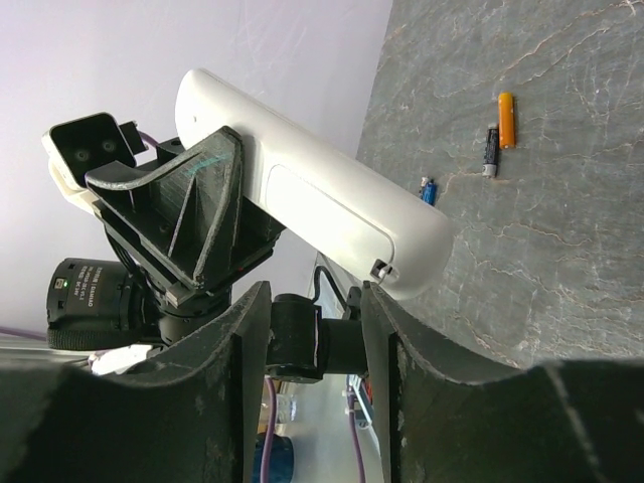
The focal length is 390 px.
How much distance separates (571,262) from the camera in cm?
23.5

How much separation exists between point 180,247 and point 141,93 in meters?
0.483

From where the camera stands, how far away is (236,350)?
0.086 meters

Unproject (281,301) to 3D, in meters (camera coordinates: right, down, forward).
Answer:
(-0.042, 0.063, 0.420)

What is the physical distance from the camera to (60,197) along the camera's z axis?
2.017 ft

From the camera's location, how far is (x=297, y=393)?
76.2cm

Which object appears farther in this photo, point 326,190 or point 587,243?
point 587,243

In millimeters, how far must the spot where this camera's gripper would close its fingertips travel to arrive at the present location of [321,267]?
537

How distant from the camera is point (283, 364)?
1.265 feet

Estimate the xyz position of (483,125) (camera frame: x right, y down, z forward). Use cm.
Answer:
(13.8, -9.8, 33.0)

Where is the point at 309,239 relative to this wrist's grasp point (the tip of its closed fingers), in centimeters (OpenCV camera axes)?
(-0.2, -1.9, 1.8)

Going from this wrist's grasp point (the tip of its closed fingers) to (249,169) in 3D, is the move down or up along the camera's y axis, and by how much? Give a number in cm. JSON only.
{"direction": "up", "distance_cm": 4.9}

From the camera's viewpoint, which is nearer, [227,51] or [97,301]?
[97,301]

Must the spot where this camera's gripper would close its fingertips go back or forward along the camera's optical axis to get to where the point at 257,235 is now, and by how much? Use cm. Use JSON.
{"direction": "forward", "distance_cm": 7.5}

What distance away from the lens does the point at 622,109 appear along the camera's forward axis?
21.6cm

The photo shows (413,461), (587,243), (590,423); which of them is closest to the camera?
(590,423)

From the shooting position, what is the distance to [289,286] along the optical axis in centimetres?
76.4

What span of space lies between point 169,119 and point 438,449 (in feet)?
2.091

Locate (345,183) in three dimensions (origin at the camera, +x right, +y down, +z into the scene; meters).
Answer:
(0.009, -0.022, 0.146)

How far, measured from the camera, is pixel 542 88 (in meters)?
0.272

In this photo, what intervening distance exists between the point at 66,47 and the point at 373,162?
45.6 cm

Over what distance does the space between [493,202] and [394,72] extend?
0.287m

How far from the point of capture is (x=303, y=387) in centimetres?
73.1

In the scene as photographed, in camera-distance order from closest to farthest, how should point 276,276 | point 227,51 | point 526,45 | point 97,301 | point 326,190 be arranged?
point 326,190
point 97,301
point 526,45
point 227,51
point 276,276

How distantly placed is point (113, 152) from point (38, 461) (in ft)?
0.890

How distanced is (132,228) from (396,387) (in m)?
0.181

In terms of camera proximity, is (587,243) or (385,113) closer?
(587,243)
